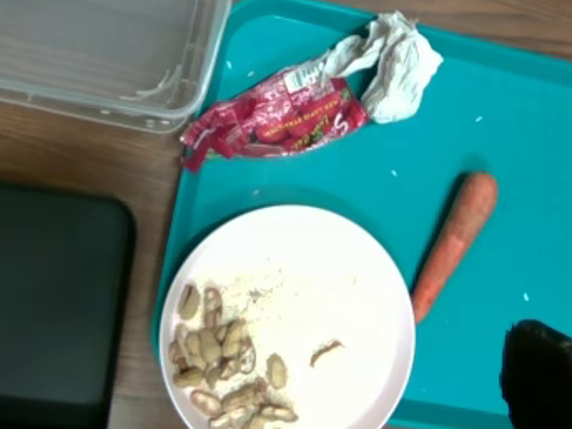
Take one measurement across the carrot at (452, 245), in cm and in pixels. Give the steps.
Physical size ≈ 12.4 cm
Opposite edges: (415, 320), (488, 174)
Apparent size = √((488 - 415)² + (320 - 174)²) = 163 px
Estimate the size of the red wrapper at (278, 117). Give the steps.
Physical size ≈ 12.7 cm
Opposite edges: (187, 157), (347, 88)
Apparent size = √((347 - 187)² + (157 - 88)²) = 174 px
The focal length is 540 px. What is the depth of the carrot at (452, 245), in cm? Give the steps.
Depth = focal length · physical size / apparent size = 540 · 12.4 / 163 = 41.1 cm
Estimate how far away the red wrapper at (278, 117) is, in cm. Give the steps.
Depth = focal length · physical size / apparent size = 540 · 12.7 / 174 = 39.4 cm
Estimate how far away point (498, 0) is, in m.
0.439
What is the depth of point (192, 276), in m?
0.396
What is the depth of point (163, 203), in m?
0.405
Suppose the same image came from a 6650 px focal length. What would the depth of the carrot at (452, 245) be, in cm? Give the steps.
Depth = focal length · physical size / apparent size = 6650 · 12.4 / 163 = 505.9 cm
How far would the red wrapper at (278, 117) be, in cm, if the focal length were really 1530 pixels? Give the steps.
Depth = focal length · physical size / apparent size = 1530 · 12.7 / 174 = 111.7 cm
